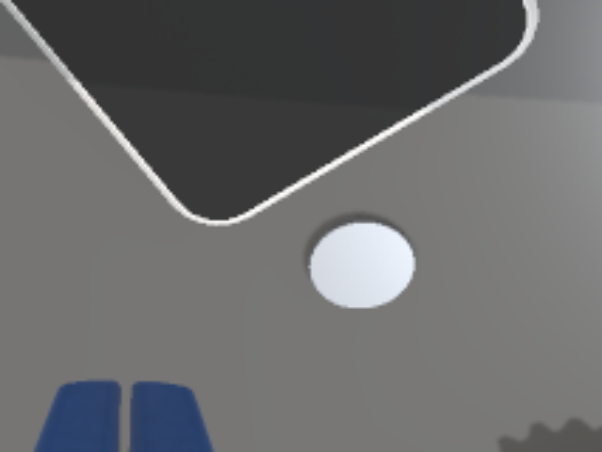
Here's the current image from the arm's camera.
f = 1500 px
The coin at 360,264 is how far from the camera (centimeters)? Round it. 29
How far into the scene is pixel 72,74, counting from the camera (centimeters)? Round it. 26
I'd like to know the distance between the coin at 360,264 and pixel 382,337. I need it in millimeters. 20
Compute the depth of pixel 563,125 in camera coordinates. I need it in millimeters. 276
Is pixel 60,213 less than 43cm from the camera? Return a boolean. true
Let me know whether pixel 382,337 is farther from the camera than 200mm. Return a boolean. true
